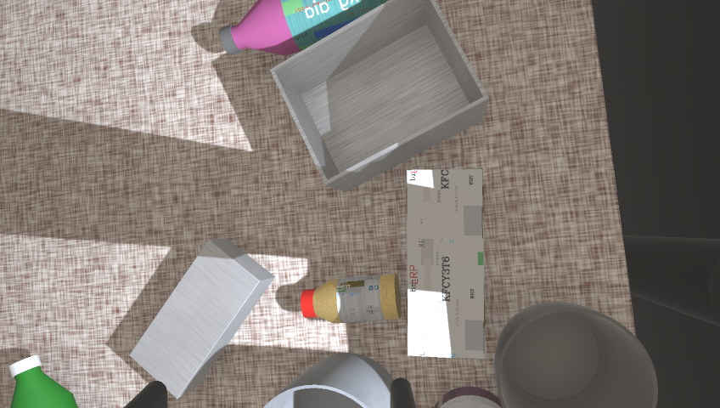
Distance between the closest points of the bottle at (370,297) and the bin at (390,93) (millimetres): 93 millimetres
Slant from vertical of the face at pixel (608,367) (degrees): 13 degrees
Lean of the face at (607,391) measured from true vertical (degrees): 11 degrees
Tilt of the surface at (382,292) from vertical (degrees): 71 degrees
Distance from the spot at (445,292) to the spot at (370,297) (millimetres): 103 millimetres
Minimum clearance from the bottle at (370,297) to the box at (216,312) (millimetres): 43 millimetres
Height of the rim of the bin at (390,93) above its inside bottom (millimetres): 83 millimetres
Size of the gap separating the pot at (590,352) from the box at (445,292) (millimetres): 13 millimetres
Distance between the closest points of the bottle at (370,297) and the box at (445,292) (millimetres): 15 millimetres
